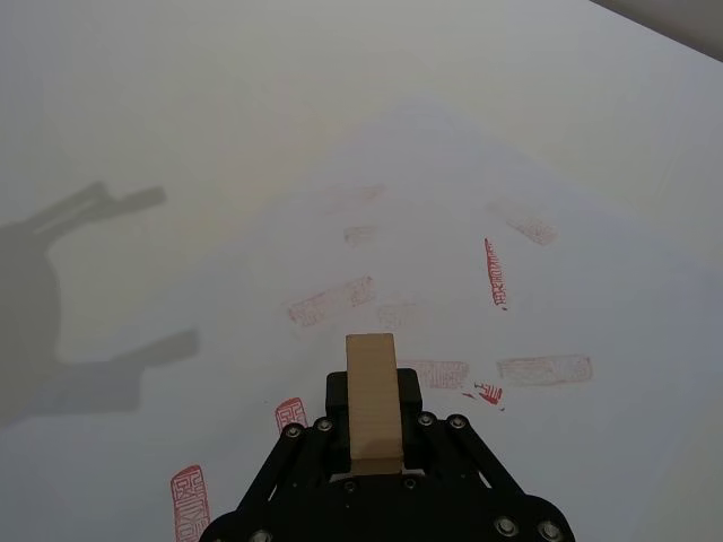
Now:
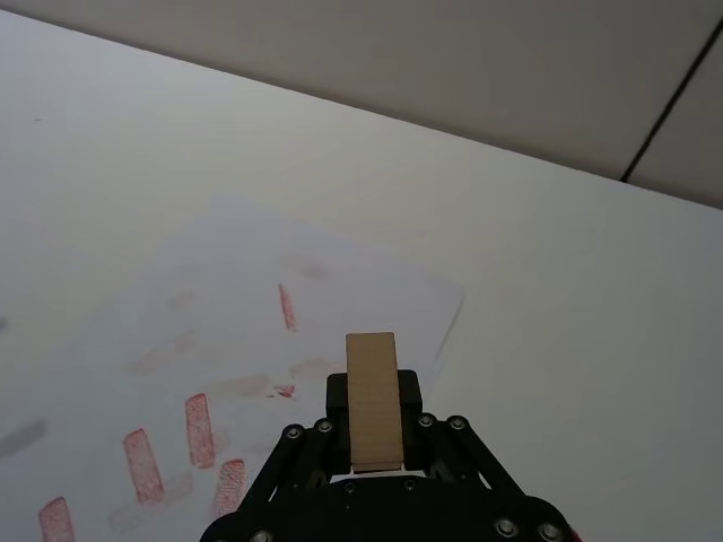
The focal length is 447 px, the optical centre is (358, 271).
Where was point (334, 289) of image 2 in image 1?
[562, 264]
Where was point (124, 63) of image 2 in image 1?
out of view
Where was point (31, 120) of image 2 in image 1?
out of view
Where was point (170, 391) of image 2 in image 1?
[336, 356]
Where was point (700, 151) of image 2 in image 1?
out of view
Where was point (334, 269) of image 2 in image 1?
[563, 235]
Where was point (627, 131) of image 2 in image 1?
out of view
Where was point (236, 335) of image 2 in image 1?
[426, 299]
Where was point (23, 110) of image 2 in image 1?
out of view
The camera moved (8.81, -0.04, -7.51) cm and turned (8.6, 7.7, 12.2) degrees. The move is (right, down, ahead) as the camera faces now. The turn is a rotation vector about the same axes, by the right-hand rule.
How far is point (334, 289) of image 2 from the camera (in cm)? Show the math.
Same point in image 1: (562, 264)
Lens distortion: small
Corrected for the turn = (562, 264) rotated by (-8.6, -7.7, -12.2) degrees = (495, 295)
Parallax in x = 495 - 334 = 161 px
Pixels from centre = 495 - 358 = 137 px
Depth = (focal length * move right - pixels from centre * move ahead) / parallax = (447 * 8.81 - 137 * (-7.51)) / 161 = (3938.07 - (-1028.87)) / 161 = 4966.94 / 161 = 30.9 cm
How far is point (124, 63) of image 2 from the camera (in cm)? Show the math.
Same point in image 1: out of view, so can't triangulate
Depth ~ 46.4 cm
